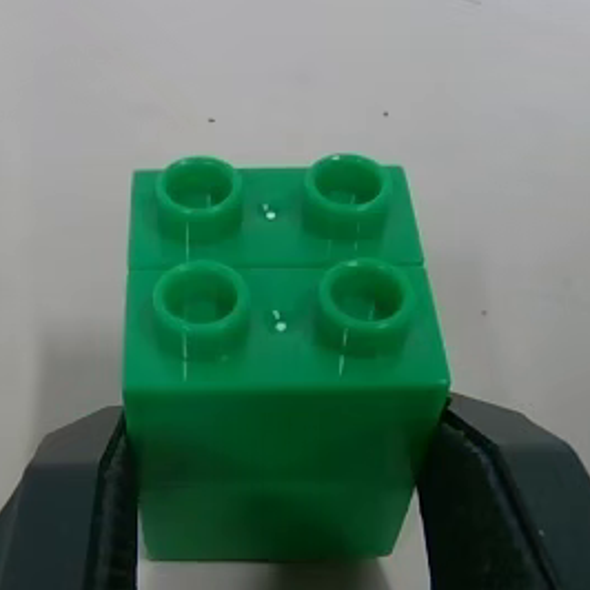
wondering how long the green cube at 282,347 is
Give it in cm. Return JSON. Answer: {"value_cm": 4.6}
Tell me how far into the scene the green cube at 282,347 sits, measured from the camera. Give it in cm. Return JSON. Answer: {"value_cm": 8.8}
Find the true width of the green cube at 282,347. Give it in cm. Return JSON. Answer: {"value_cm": 3.1}
